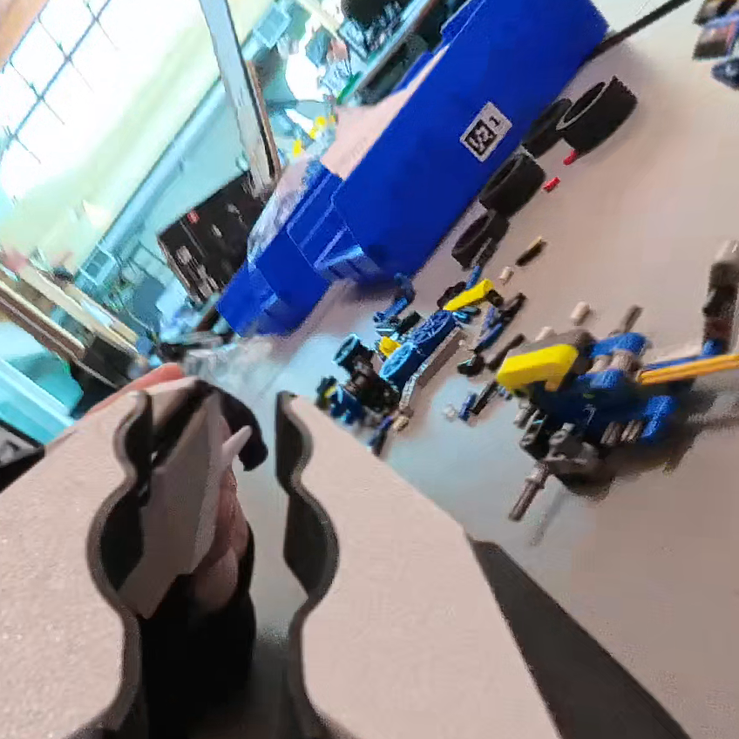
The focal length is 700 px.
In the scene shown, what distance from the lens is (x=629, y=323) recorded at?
306 millimetres

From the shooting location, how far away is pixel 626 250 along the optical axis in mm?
388

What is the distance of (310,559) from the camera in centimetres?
10.1

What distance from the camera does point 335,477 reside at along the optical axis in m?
0.11

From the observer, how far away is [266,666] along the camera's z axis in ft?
1.18

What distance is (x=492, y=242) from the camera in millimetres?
543

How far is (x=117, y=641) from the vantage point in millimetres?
70
